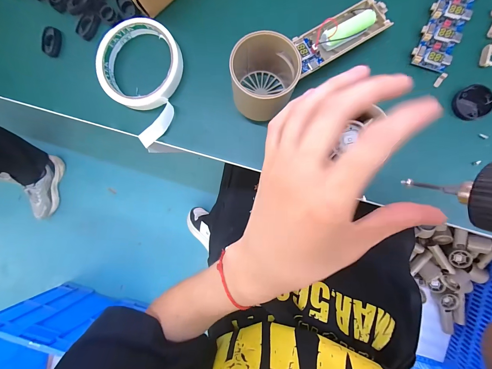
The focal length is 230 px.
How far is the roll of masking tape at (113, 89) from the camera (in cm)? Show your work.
Opposite edges: (149, 17), (149, 151)
Real span ~ 14.5 cm
Span in pixels = 151 - 17 = 134 px
Depth = focal length * real span / span in pixels = 230 * 14.5 / 134 = 24.9 cm
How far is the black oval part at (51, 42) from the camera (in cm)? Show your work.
Opposite edges: (51, 26), (51, 57)
Real span ~ 3.6 cm
Span in pixels = 57 - 26 = 31 px
Depth = focal length * real span / span in pixels = 230 * 3.6 / 31 = 26.7 cm
